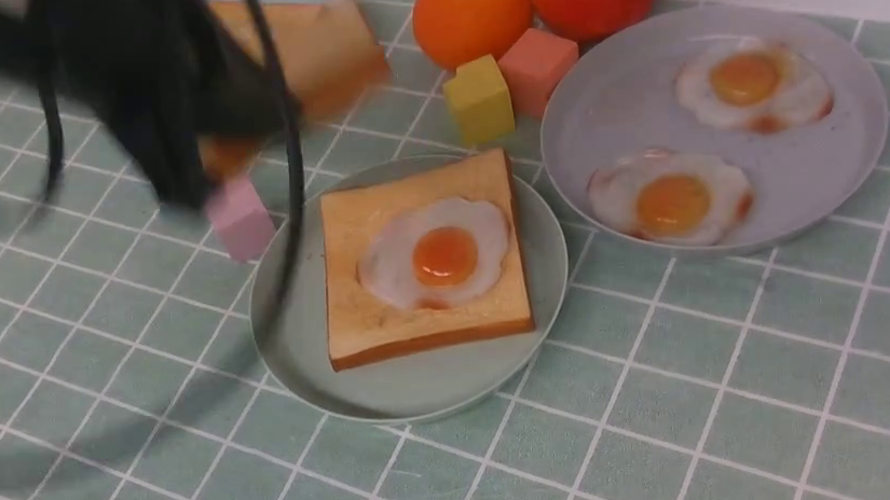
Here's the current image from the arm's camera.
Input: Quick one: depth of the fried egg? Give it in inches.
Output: approx. 22.1 in
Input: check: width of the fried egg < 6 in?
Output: yes
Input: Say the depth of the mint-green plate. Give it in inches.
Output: approx. 22.0 in
